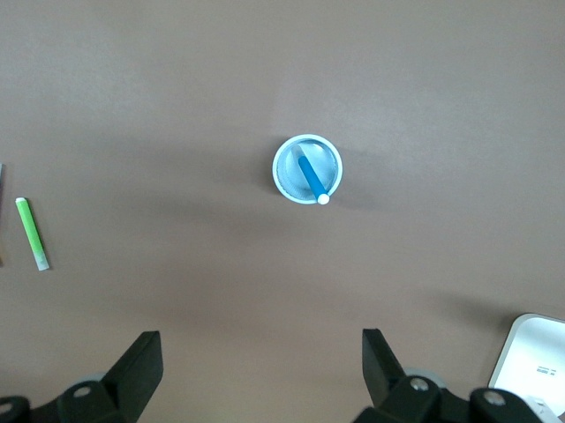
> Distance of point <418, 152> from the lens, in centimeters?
Approximately 51.2 cm.
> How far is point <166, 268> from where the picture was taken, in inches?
Approximately 23.2 in.
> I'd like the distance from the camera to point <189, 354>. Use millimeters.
Approximately 620 mm.
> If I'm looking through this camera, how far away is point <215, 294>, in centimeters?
Approximately 59.1 cm.
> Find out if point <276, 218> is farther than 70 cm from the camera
No.
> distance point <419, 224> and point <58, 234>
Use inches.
Approximately 24.2 in.
